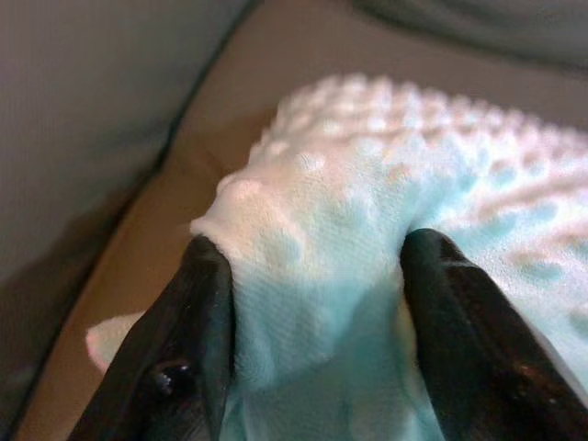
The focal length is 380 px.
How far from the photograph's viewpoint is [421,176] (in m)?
0.100

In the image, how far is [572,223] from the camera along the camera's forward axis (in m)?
0.112

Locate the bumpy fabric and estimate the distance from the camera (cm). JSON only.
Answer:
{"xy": [367, 240], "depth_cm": 8.7}

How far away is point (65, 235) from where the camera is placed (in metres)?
0.183

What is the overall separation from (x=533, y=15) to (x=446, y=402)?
15.92 inches

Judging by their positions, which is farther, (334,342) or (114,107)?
(114,107)

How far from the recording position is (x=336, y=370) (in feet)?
0.276

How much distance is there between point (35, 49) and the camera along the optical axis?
6.52 inches

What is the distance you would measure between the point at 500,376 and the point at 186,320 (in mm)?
52

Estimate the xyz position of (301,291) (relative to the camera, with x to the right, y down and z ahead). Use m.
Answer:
(0.001, 0.015, 0.080)

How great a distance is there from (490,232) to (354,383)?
0.058 meters

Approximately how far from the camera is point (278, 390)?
0.084 meters

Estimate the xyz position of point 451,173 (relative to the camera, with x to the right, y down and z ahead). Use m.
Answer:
(0.044, -0.014, 0.108)

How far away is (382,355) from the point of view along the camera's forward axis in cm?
8.4

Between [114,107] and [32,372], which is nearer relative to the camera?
[32,372]

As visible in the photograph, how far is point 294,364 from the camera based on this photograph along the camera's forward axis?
0.083m

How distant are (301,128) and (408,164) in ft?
0.166

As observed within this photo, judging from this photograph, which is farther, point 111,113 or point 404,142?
point 111,113
